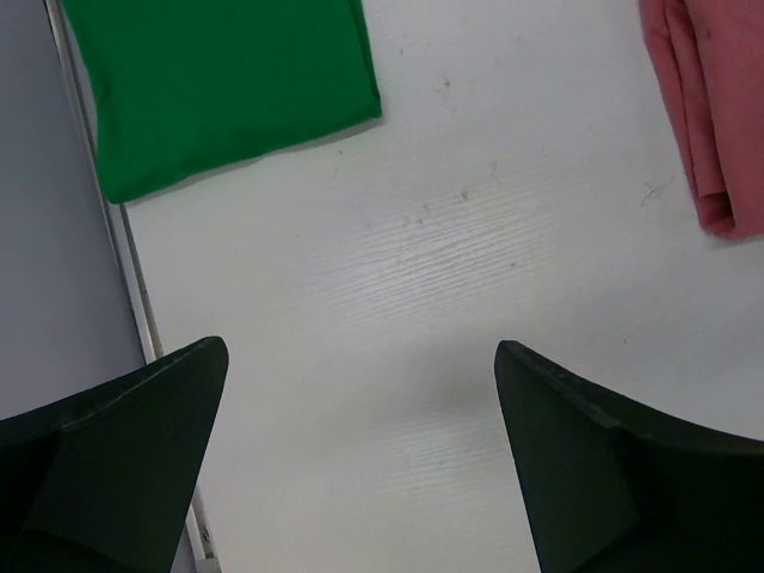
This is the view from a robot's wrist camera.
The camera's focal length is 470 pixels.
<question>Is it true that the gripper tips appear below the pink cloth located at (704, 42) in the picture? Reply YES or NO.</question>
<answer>YES.</answer>
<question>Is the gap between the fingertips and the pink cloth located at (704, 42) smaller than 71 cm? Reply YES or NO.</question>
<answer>YES.</answer>
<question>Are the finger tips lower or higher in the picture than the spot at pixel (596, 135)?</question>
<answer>Lower.</answer>
